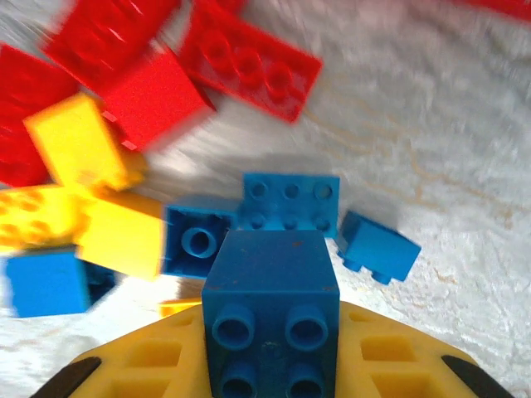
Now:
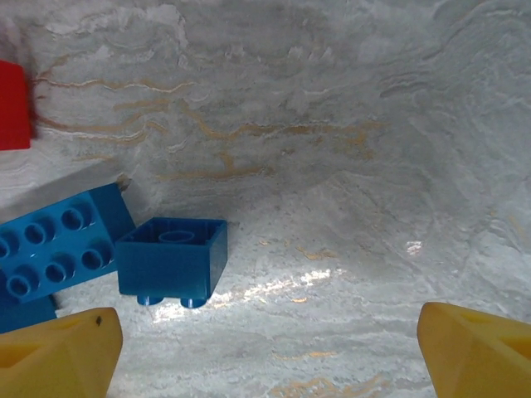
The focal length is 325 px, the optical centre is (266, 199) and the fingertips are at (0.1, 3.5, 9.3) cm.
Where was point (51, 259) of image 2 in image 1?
[289, 212]
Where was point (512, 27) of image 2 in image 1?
out of view
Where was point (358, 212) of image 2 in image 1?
[485, 260]
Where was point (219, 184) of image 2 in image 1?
[404, 205]
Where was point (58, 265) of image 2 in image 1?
[292, 218]
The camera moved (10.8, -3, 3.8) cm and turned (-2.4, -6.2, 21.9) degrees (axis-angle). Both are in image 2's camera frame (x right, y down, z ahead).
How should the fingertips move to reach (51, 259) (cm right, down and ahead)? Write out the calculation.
In image 1: (289, 212)
Lens distortion: small
With the camera's turn undone = (289, 212) rotated by (2.4, 6.2, -21.9) degrees = (325, 182)
Shift in x = 325 - 51 = 274 px
Pixels from centre = 325 - 266 = 59 px
Depth = (focal length · move right - pixels from centre · move ahead) / shift = (325 · 10.8 - 59 · 3.8) / 274 = (3510 - 224.2) / 274 = 3285.8 / 274 = 12.0 cm
Right of the camera = (x - centre x) · depth / focal length = (51 - 266) · 12.0 / 325 = -7.9 cm
Down from the camera = (y - centre y) · depth / focal length = (259 - 199) · 12.0 / 325 = 2.2 cm
Offset = (right, down, depth) - fingertips = (-7.9, 2.2, 12.0) - (0.1, 3.5, 9.3) = (-8.0, -1.3, 2.7) cm
Between the fingers? no
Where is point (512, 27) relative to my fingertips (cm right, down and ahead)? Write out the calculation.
In image 1: out of view, so can't triangulate
Estimated depth ≈ 11.2 cm
Right of the camera = (x - centre x) · depth / focal length = (512 - 266) · 11.2 / 325 = 8.5 cm
Down from the camera = (y - centre y) · depth / focal length = (27 - 199) · 11.2 / 325 = -5.9 cm
Offset = (right, down, depth) - fingertips = (8.5, -5.9, 11.2) - (0.1, 3.5, 9.3) = (8.4, -9.4, 1.9) cm
Between the fingers? no
